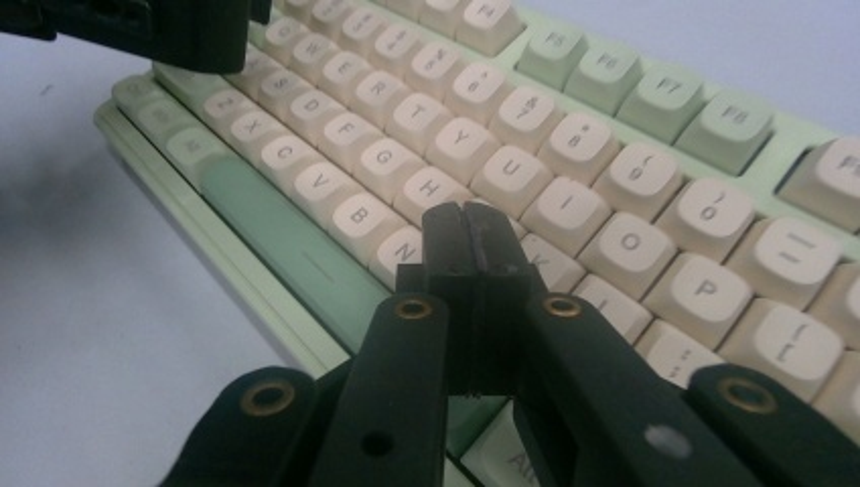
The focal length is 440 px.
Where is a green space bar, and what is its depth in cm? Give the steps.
Pixel: (333, 285)
Edges: (273, 269), (316, 226)
Span in pixels = sqrt((316 - 273)^2 + (269 - 226)^2) = 61 px
Physical span: about 1.7 cm
Distance = focal length * physical span / span in pixels = 440 * 1.7 / 61 = 12.3 cm
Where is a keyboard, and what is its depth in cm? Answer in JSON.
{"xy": [402, 106], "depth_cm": 14.3}
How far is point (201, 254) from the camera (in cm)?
16.1
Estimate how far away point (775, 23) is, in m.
0.185
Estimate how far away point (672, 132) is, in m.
0.123
